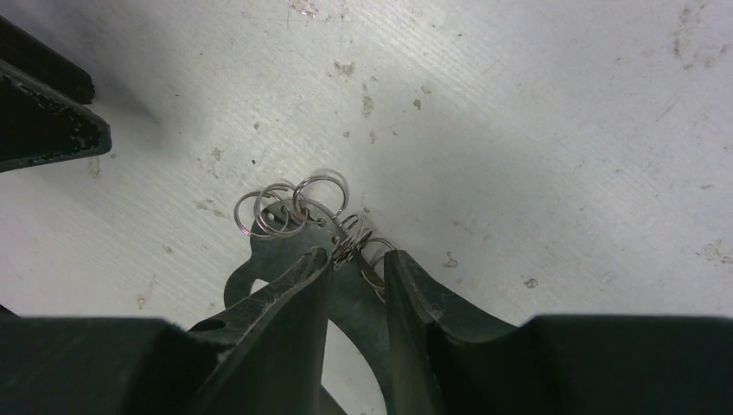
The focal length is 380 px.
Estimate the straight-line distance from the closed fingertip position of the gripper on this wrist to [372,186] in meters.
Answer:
0.032

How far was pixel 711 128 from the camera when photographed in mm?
143

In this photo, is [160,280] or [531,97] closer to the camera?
[531,97]

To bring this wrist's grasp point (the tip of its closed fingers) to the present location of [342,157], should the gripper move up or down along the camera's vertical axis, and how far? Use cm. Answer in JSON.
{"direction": "up", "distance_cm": 3.9}

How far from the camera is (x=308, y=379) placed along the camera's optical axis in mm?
95

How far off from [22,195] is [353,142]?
0.171 m

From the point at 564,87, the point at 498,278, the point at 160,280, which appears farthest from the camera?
the point at 160,280

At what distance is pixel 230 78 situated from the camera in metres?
0.159

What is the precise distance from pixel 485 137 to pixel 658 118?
6.6 cm

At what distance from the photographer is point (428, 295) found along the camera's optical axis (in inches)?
3.58

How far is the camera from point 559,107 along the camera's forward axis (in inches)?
5.80

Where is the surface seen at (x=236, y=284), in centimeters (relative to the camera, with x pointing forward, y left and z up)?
(18.6, 6.3, -3.8)

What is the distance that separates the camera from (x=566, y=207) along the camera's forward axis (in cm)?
15.8

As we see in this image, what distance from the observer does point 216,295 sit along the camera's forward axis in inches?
7.46

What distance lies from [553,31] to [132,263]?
218 mm

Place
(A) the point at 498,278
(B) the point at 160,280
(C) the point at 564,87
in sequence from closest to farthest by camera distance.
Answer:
(C) the point at 564,87 < (A) the point at 498,278 < (B) the point at 160,280

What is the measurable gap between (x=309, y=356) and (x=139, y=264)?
0.137 m

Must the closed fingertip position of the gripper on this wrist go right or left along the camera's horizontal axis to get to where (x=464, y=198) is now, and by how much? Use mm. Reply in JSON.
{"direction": "right", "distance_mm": 46}

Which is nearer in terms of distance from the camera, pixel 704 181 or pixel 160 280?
pixel 704 181

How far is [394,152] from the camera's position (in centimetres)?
15.9

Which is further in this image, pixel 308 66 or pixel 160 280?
pixel 160 280

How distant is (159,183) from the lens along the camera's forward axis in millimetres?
176

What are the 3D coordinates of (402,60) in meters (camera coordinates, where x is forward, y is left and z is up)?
(0.149, -0.015, 0.058)

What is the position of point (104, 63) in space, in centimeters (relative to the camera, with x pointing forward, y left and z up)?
(16.3, 11.4, 6.3)

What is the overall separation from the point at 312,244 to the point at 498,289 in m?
0.088

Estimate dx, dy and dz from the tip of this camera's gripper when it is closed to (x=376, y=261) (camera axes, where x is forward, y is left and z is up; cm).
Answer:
(2.5, -0.9, -0.7)

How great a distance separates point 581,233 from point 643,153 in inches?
1.54
